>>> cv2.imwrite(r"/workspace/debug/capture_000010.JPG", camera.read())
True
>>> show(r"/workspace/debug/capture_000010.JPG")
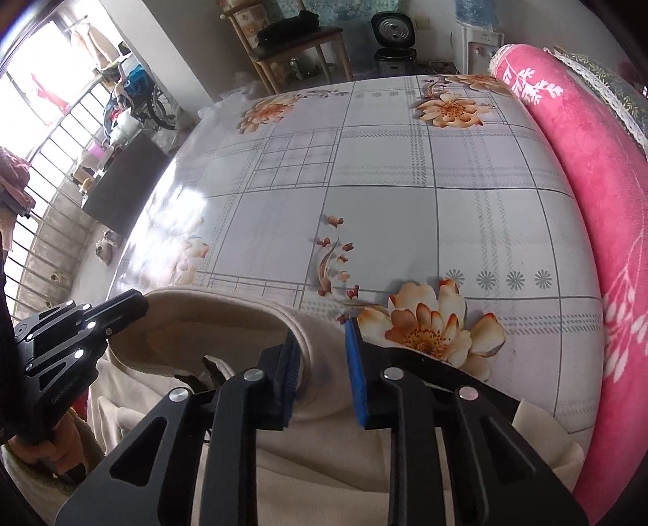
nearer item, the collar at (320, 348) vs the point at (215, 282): the collar at (320, 348)
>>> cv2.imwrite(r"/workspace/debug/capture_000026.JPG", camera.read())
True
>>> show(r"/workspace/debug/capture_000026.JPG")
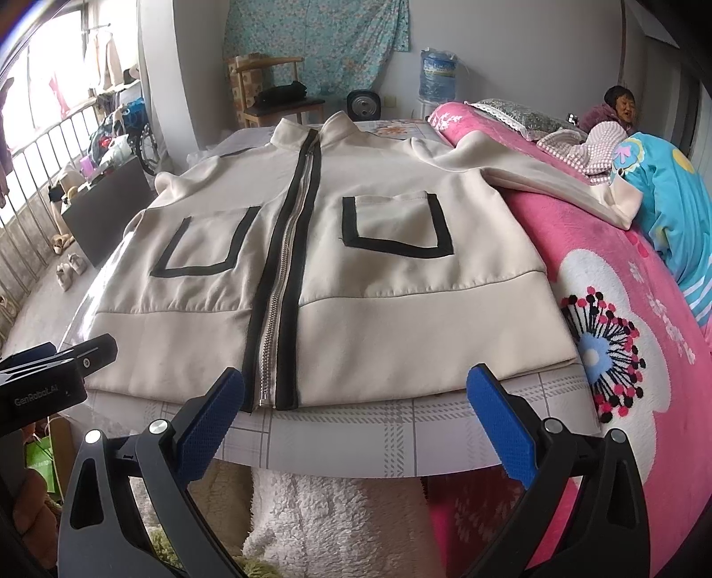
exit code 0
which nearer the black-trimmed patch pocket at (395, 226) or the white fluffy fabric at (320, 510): the white fluffy fabric
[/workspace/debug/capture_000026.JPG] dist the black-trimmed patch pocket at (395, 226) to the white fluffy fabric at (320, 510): 10.8 inches
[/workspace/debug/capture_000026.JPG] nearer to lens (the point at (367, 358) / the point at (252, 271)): the point at (367, 358)
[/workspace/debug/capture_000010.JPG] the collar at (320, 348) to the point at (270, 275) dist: 4.1 inches
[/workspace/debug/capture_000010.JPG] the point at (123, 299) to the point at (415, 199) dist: 9.4 inches
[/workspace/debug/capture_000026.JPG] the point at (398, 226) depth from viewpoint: 11.3 inches
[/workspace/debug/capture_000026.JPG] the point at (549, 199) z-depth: 12.0 inches
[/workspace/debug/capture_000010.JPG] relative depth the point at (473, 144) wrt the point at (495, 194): 1.1 inches
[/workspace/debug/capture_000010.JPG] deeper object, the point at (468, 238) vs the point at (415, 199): the point at (415, 199)
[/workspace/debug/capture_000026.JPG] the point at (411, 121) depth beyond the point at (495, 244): 14.7 inches
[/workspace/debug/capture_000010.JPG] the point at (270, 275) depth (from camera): 8.1 inches
